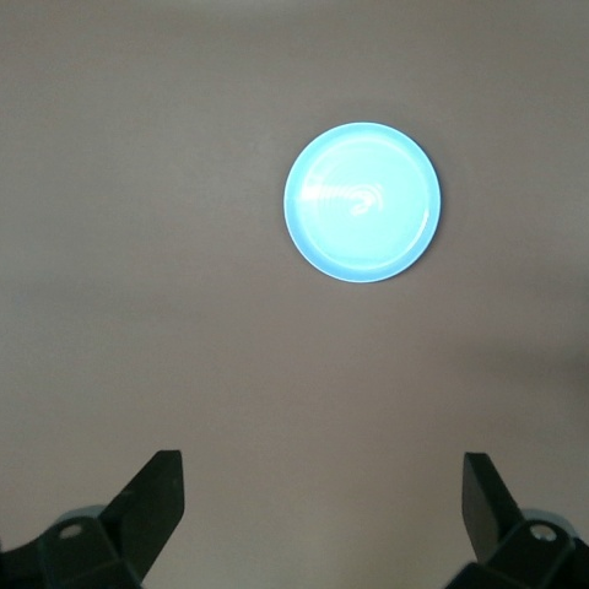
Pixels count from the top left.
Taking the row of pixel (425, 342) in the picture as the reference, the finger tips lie below it.
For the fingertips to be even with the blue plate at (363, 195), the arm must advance 420 millimeters.
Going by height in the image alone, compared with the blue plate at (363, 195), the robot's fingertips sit lower.
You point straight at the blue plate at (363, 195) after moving 23 millimeters to the right and 151 millimeters up.
